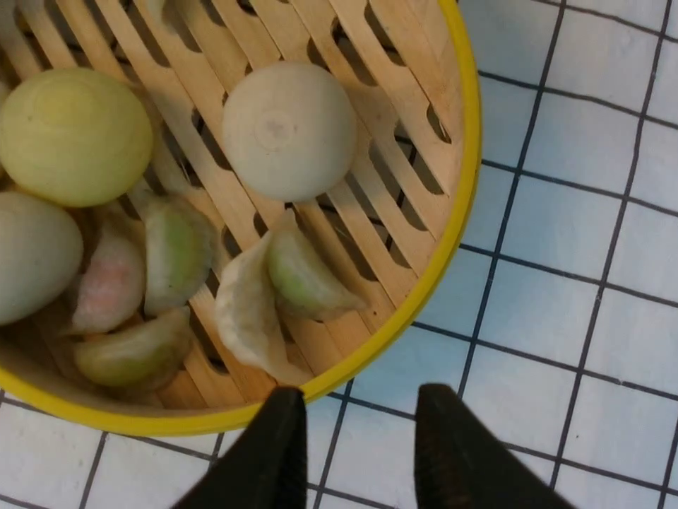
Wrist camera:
Point (491, 326) and point (89, 85) differ in depth, and the closer of them is point (89, 85).
The z-distance from the camera to point (311, 319) is 25.5cm.
The direct distance between point (311, 319) and point (33, 164) works out to 11.6cm.
Point (385, 268) appears at a camera distance of 26.0cm.
The depth at point (299, 367) is 25.3cm.
Point (33, 164) has a depth from the camera of 22.8cm.
The z-distance from the camera to point (534, 416) is 27.9cm.
